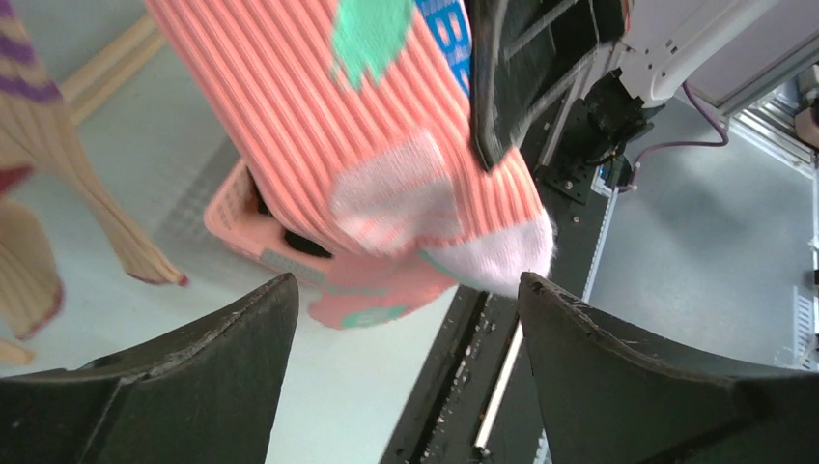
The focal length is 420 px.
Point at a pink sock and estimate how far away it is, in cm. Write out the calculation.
Pixel: (374, 183)
Endpoints: (259, 186), (456, 81)
Apparent size = sqrt((456 - 259)^2 + (186 - 81)^2) = 223 px
Physical size: about 6.6 cm
Depth = focal length * physical size / apparent size = 420 * 6.6 / 223 = 12.4 cm
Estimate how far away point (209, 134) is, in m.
0.51
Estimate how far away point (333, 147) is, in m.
0.12
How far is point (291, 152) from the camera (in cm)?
12.0
